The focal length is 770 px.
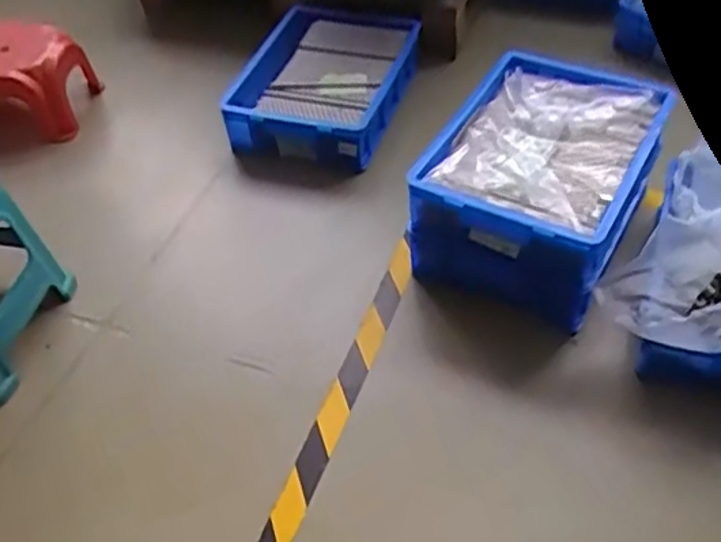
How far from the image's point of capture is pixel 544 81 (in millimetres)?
1229

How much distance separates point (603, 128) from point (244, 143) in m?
0.64

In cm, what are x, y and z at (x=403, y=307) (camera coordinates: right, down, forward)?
(6.8, 5.7, 120.7)

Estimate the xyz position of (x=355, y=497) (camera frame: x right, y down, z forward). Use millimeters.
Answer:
(-6, 299, 1008)

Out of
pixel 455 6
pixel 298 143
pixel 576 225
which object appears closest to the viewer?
pixel 576 225

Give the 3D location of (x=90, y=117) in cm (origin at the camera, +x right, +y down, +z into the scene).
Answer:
(-56.6, -32.1, 160.3)

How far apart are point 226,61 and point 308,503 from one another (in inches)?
43.72

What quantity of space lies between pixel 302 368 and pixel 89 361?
13.68 inches

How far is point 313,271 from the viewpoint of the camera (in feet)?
4.23

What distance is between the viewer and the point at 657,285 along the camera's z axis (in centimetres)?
109.8

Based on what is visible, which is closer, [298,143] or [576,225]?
[576,225]

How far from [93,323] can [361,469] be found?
1.704 feet

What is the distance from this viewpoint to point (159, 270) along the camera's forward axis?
128.6 cm

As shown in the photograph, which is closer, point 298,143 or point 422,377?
point 422,377

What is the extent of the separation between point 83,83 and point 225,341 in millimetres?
666

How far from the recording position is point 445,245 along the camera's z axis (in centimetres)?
114.8

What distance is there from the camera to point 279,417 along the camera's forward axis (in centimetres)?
123.1

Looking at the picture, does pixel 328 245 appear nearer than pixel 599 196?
No

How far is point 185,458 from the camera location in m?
1.25

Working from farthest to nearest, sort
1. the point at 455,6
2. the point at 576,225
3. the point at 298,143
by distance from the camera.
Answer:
the point at 455,6 → the point at 298,143 → the point at 576,225

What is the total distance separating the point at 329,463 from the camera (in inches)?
41.21

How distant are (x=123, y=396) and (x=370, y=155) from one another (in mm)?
612

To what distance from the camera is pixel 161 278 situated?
1278 mm
